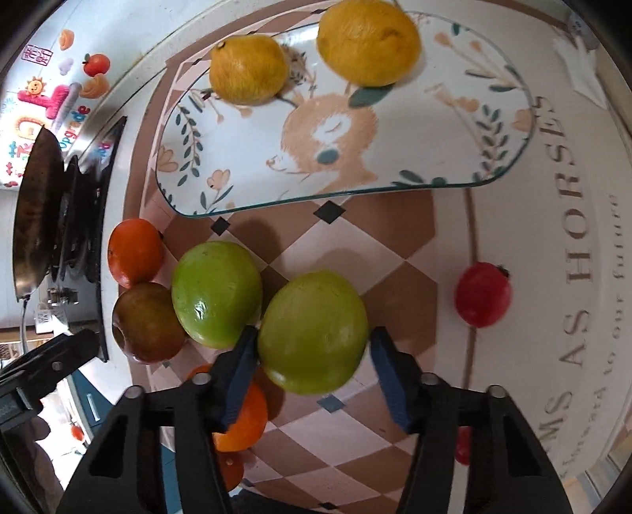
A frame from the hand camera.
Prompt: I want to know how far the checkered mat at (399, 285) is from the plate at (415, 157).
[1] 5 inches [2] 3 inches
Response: 2

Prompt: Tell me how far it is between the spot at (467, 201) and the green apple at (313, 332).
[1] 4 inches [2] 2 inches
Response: 1

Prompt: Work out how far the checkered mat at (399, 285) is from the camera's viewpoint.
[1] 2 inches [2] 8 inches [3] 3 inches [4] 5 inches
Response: 4

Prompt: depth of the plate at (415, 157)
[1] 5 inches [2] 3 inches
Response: 1

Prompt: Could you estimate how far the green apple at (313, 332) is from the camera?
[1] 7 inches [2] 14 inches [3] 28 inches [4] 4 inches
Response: 4

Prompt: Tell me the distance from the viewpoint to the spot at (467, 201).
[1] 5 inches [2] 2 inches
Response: 1

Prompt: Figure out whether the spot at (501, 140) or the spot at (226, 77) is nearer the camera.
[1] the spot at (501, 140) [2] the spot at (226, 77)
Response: 1

